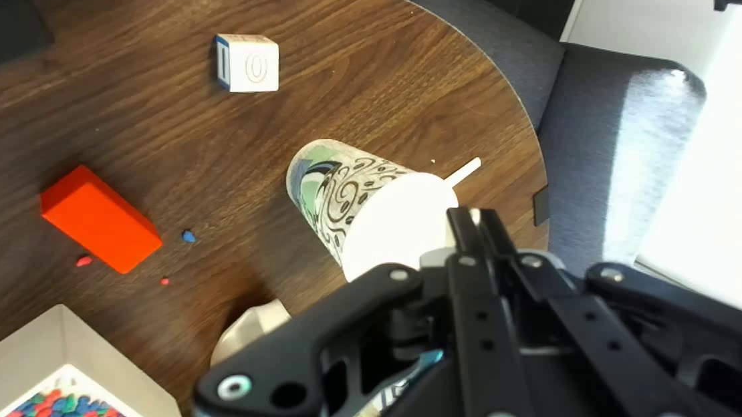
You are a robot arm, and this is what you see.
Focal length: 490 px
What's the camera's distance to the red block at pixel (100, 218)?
It's 0.28 meters away.
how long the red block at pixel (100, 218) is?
Probably 0.07 meters.
